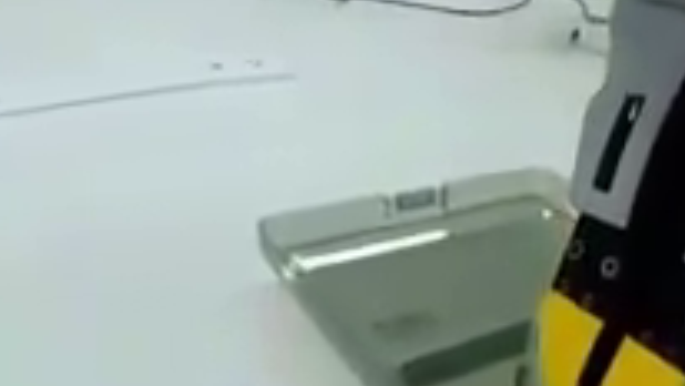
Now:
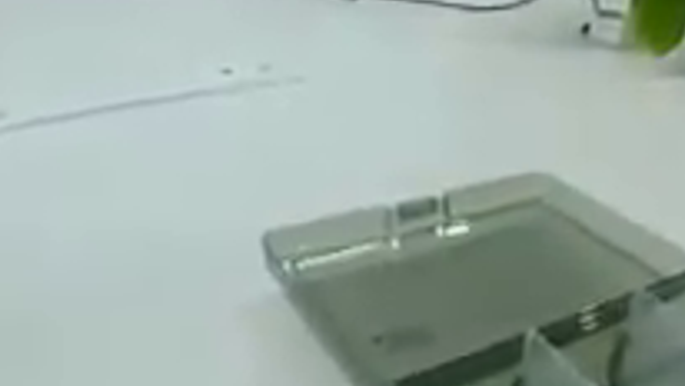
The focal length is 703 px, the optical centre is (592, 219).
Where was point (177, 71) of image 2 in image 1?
[168, 65]
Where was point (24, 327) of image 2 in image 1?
[12, 312]
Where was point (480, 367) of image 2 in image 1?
[485, 353]
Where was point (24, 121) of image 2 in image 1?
[14, 110]
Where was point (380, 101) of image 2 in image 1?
[373, 98]
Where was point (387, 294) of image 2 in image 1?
[387, 281]
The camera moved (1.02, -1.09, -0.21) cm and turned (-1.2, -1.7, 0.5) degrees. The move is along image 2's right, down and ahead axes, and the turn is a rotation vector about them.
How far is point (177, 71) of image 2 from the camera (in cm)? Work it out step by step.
Match in image 1: (168, 65)
Lens distortion: too large to triangulate
Estimated depth ≈ 49.5 cm
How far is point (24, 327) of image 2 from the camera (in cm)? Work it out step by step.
Match in image 1: (12, 312)
Lens distortion: too large to triangulate
Estimated depth ≈ 23.3 cm
